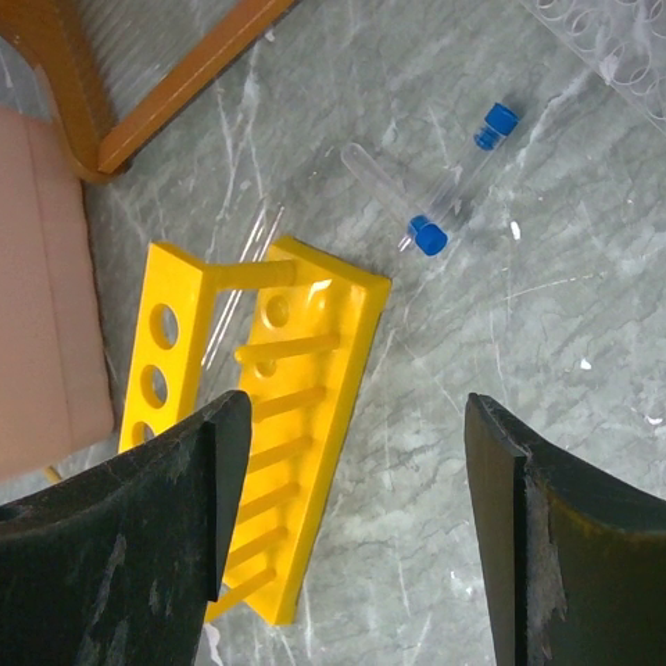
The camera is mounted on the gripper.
**What's the remaining forward stroke to the yellow holed rack @ x=317, y=347, in centimetres? Tell me briefly.**
11.2 centimetres along the approach axis.

**How far across, left or right, is the yellow holed rack @ x=317, y=347 from the jaws, in centimetres? Tell me briefly.**
Something like 2.7 centimetres left.

